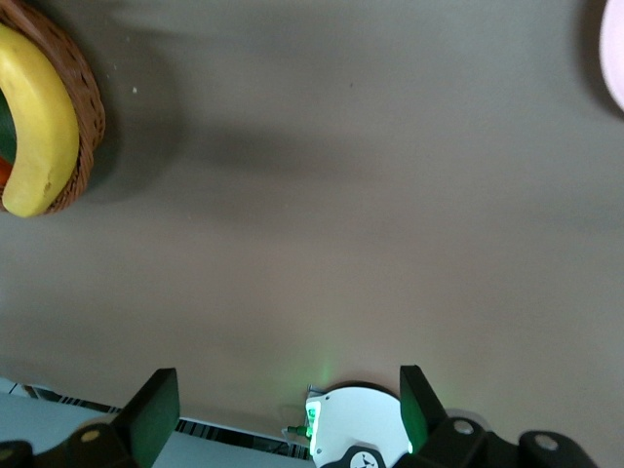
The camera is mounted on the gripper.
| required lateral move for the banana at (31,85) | left |
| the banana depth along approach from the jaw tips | 0.123 meters |
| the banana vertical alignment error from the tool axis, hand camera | up by 0.154 meters |
